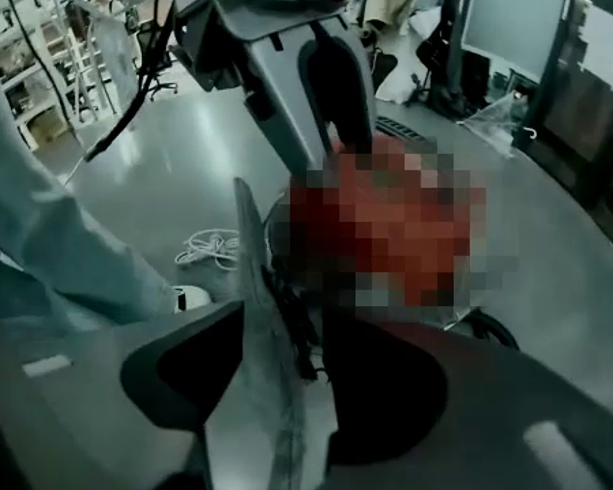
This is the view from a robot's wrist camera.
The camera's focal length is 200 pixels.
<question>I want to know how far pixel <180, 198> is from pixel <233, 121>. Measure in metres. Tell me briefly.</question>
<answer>Approximately 0.718 m.</answer>
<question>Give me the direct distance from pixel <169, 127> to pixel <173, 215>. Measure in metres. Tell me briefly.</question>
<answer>Somewhere around 0.924 m.</answer>
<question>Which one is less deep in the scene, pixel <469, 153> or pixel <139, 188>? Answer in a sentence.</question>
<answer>That would be pixel <139, 188>.</answer>
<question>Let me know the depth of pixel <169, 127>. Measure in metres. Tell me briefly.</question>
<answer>About 1.104 m.</answer>
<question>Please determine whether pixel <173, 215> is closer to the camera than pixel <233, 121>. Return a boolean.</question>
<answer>true</answer>
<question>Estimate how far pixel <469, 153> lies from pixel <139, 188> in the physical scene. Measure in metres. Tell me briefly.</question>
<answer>1.930 m or so.</answer>
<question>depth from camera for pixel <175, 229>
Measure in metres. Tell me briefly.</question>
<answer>0.683 m from the camera.</answer>
